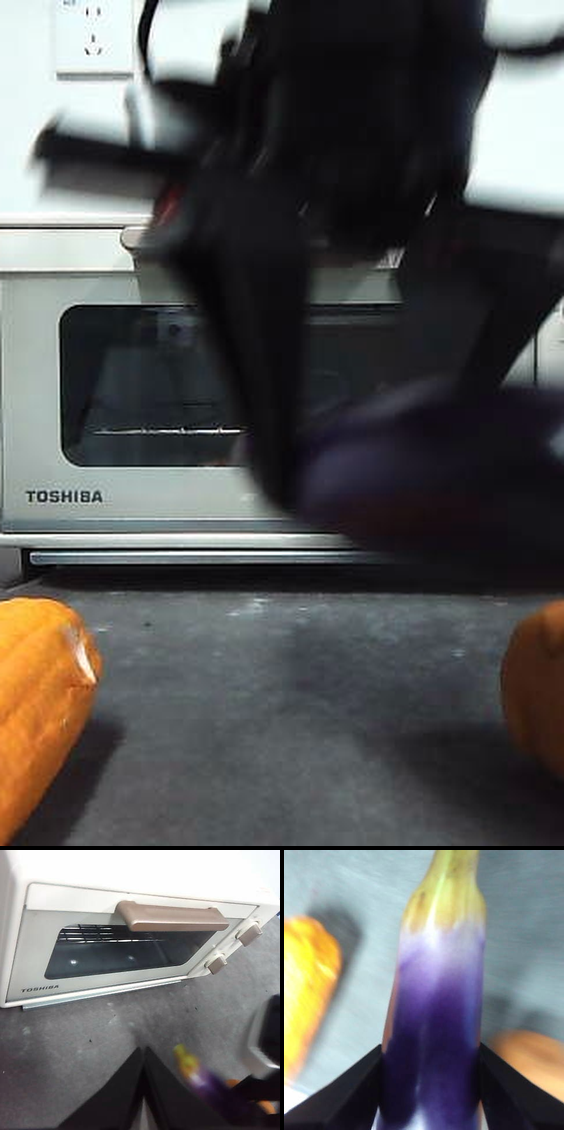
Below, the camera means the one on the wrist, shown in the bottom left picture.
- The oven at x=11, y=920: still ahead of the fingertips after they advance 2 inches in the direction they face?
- yep
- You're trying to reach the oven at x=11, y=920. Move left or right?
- left
